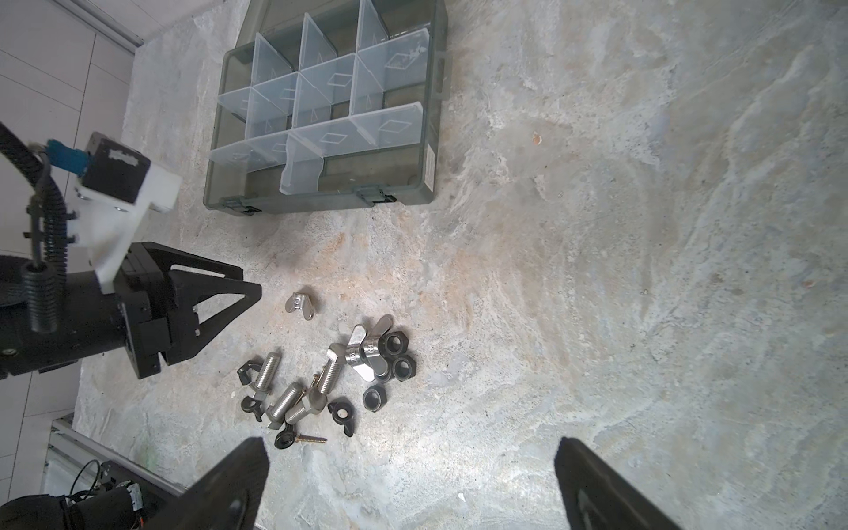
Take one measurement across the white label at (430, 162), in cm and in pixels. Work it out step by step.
True span ≈ 3.7 cm
Endpoints: (429, 188), (431, 148)
Span in the image = √((431 - 429)² + (188 - 148)²) = 40 px
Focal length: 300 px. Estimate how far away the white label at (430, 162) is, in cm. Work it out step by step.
Depth = focal length · true span / span in the image = 300 · 3.7 / 40 = 27.8 cm
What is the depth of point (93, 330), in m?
0.214
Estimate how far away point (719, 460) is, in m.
0.196
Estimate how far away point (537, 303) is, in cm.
25.1
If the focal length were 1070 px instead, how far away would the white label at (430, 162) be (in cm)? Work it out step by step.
Depth = focal length · true span / span in the image = 1070 · 3.7 / 40 = 99.0 cm
